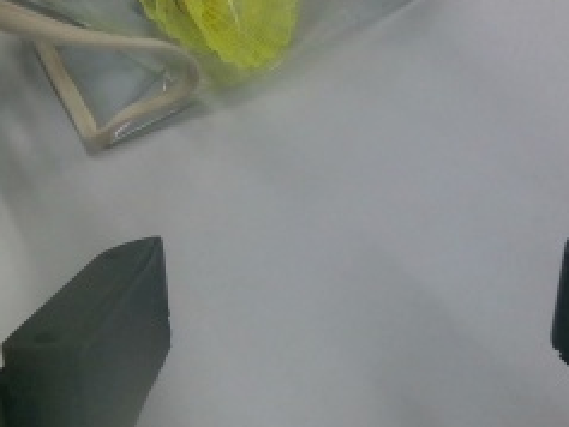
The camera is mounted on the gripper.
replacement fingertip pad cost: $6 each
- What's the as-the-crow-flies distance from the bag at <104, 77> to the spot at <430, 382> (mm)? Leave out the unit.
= 260
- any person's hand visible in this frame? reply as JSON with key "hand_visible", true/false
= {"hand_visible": false}
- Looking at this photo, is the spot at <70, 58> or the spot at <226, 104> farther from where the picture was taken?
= spot at <70, 58>
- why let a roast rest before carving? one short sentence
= Resting helps the meat hold on to its juices when it's cut.
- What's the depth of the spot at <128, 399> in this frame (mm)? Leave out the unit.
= 78
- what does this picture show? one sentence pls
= A gripper's dark fingers over a pale surface, with a beige-trimmed clear plastic item and a yellow netted object at the top.
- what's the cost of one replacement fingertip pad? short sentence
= One replacement fingertip pad costs $6.
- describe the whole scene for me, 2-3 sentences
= A plain, pale grey-white surface fills most of the view. At the top there is a clear plastic bag or pouch with beige trim, with something bright yellow and mesh-like showing in it. Dark gripper fingers come in at the lower left and the right edge.
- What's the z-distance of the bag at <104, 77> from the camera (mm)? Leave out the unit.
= 324
